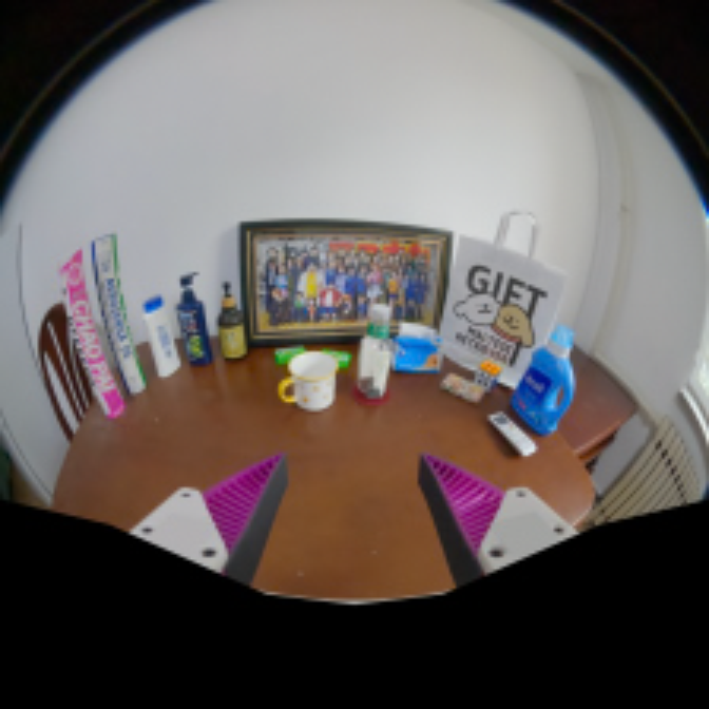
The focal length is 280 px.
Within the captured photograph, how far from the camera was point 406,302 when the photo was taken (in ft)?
2.638

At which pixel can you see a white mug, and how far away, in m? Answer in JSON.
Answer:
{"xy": [311, 381], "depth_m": 0.503}

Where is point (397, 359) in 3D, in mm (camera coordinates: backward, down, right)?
(-671, 15, 100)

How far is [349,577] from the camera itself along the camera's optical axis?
10.72 inches

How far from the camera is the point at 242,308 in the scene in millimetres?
680

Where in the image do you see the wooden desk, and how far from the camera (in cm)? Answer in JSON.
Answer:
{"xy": [349, 476], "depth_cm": 42.4}

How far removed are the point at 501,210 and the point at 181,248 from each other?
1035 mm

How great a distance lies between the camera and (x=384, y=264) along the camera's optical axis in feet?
2.451

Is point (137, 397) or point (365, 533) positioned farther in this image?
point (137, 397)

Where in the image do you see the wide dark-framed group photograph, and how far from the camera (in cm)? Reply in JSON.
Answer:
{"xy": [346, 276], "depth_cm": 73.4}

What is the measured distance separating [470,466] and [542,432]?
22.7cm

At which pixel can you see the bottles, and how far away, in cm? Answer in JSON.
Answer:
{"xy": [194, 324], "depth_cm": 57.9}

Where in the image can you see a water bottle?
(378, 356)

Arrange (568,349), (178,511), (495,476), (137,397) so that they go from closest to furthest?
(178,511) < (495,476) < (568,349) < (137,397)

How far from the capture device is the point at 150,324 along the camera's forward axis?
0.506 meters

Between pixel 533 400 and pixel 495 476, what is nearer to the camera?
pixel 495 476

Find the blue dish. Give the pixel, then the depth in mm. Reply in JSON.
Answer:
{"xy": [416, 349], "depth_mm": 680}

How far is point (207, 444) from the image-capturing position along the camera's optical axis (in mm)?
437

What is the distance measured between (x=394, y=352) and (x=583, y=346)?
1.153 meters

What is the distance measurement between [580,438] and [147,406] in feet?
3.752

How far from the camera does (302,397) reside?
1.748ft

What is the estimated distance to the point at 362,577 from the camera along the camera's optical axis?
273mm

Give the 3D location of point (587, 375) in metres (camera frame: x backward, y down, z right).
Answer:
(-0.866, 0.095, 0.994)
